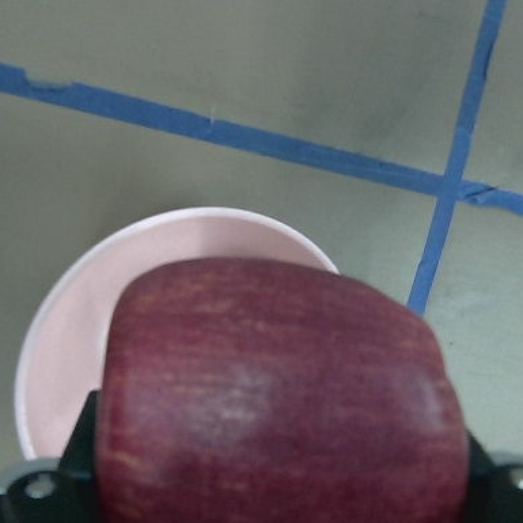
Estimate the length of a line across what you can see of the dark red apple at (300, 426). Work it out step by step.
Actual size ≈ 6.8 cm
Opposite edges: (98, 426), (463, 426)
Apparent size = 463 - 98 = 365 px
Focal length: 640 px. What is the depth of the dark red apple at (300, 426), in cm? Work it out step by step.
Depth = focal length · actual size / apparent size = 640 · 6.8 / 365 = 11.9 cm
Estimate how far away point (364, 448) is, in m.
0.110
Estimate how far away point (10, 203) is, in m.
0.237
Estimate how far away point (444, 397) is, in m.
0.121
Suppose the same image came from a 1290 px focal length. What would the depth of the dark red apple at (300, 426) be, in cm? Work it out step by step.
Depth = focal length · actual size / apparent size = 1290 · 6.8 / 365 = 24.0 cm
